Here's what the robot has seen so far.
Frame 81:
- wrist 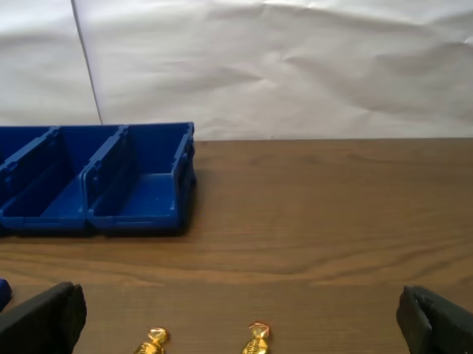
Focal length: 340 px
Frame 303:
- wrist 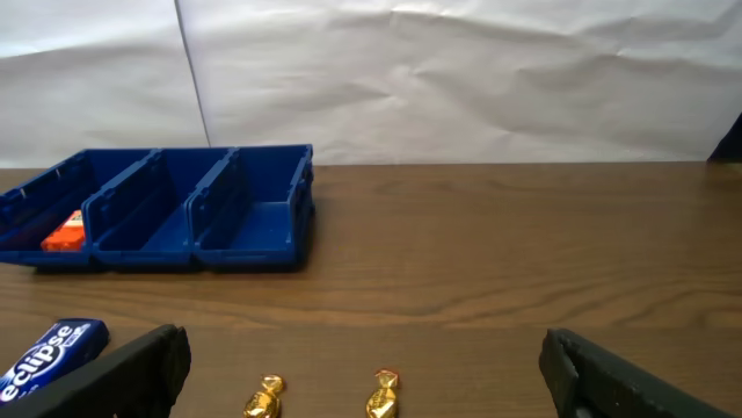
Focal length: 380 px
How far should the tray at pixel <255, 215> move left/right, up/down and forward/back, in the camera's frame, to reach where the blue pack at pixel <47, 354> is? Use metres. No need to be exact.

Left 0.09 metres / down 0.10 metres / back 0.21 metres

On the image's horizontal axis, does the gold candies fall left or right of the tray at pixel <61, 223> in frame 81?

Right

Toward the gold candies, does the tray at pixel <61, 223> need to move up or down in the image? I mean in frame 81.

Down

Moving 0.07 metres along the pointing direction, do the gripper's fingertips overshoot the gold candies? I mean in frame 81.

Nope

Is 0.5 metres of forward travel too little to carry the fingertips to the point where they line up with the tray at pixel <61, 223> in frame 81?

Nope

